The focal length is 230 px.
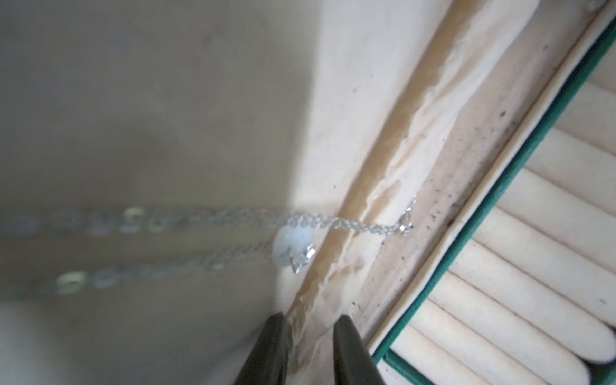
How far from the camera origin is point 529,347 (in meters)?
0.10

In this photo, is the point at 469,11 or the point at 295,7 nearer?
the point at 295,7

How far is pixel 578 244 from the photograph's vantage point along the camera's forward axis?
0.09 m

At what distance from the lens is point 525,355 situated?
0.10m

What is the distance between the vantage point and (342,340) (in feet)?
0.25

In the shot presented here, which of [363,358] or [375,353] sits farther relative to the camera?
[375,353]

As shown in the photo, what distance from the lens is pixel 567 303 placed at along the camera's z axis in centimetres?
9.1

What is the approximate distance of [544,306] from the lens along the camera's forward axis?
0.305ft

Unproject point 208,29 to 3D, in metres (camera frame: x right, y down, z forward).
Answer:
(-0.017, -0.026, 0.040)

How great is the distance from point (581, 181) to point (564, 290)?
4.0 cm

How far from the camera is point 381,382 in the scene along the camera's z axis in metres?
0.06

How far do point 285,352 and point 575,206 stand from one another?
4.80 inches

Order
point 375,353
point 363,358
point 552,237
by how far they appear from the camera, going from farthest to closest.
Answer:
point 375,353 → point 552,237 → point 363,358

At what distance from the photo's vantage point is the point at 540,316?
0.09 meters

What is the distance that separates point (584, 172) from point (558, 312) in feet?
0.17

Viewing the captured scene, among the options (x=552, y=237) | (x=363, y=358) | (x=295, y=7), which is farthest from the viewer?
(x=552, y=237)

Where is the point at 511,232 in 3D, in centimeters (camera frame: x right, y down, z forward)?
(8.4, 1.6, 9.5)

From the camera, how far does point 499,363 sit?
99 mm

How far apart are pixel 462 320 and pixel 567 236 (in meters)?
0.05

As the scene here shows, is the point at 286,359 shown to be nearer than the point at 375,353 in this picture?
Yes

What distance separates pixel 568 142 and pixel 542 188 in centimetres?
1.7

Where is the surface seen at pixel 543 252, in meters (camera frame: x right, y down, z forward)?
(0.094, 0.022, 0.092)

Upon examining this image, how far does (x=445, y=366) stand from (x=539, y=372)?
1.40 inches
